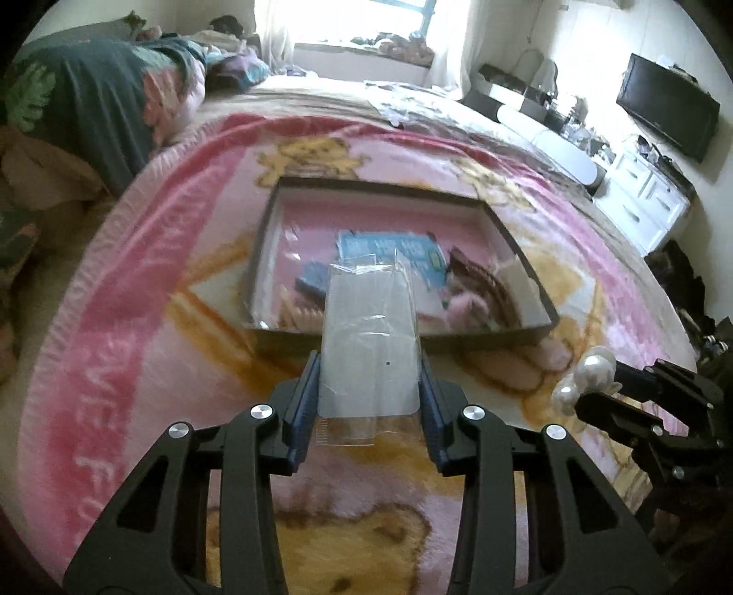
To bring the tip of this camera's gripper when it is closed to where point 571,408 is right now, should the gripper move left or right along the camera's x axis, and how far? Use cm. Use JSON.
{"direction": "right", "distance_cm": 10.8}

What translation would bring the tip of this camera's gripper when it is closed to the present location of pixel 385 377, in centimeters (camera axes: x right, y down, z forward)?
(0.8, -0.1, -2.5)

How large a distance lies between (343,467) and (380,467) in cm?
2.5

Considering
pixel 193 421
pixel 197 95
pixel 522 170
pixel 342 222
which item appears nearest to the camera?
pixel 193 421

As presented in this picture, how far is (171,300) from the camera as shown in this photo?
0.731ft

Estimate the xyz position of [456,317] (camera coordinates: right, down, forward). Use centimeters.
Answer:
(7.8, 2.2, 23.4)

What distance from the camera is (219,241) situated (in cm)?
28.3

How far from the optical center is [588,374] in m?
0.101

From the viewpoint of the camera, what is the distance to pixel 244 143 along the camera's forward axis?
0.452 metres

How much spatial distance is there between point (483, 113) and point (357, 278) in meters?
2.714

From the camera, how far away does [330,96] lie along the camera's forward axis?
0.879m

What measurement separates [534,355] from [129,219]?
51.9cm

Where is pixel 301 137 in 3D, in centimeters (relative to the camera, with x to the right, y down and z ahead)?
(-13.2, -31.5, 50.6)

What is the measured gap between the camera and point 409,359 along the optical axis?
4.33 inches

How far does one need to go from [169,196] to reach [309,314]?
0.299 meters

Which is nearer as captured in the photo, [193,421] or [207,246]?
[193,421]

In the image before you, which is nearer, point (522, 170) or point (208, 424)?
point (208, 424)

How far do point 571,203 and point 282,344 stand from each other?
0.850 m

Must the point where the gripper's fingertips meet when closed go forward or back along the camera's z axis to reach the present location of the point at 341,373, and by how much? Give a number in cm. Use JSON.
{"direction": "back", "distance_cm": 2.3}

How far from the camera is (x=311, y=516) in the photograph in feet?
0.435

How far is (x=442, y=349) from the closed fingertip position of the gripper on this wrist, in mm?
122

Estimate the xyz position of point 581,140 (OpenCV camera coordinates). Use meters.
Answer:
(1.549, -1.089, 1.358)

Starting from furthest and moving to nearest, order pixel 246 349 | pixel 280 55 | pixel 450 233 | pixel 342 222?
pixel 280 55 > pixel 450 233 > pixel 342 222 > pixel 246 349

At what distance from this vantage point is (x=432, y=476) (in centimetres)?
16.3

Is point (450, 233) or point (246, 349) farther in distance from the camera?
point (450, 233)

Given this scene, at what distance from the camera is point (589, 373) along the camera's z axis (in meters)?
0.100

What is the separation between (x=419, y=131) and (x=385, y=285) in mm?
680
